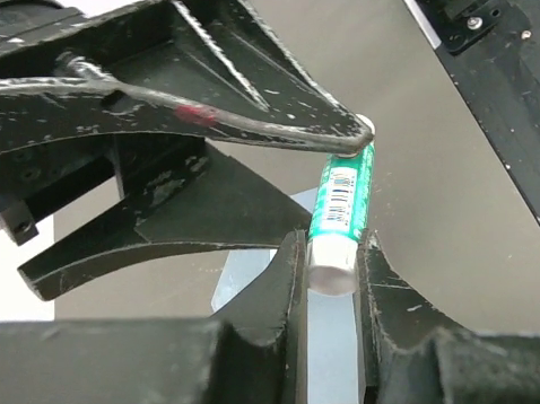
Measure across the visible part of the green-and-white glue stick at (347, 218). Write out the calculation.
Actual size ≈ 1.8 cm
Edges: (313, 213), (367, 221)
Size in pixels = sqrt((367 - 313)^2 + (221 - 213)^2) = 55 px
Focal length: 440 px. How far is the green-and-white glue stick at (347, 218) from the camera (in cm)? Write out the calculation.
Distance = focal length * actual size / size in pixels = 440 * 1.8 / 55 = 14.4 cm
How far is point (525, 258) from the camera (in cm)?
35.9
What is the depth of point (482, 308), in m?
0.37
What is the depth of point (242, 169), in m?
0.22
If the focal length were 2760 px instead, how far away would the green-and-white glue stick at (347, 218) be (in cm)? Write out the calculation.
Distance = focal length * actual size / size in pixels = 2760 * 1.8 / 55 = 90.3 cm
